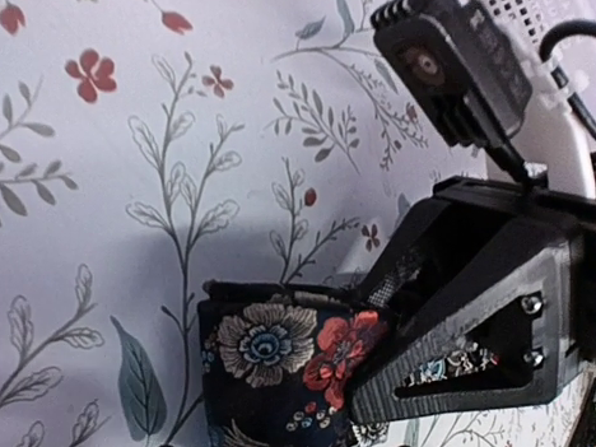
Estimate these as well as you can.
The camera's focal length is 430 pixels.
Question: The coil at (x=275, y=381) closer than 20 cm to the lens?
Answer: yes

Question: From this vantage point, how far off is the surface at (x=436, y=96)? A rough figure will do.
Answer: approximately 13 cm

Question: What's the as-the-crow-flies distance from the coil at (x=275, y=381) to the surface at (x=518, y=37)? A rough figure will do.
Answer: approximately 12 cm

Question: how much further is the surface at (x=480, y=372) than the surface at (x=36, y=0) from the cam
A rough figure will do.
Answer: approximately 3 cm

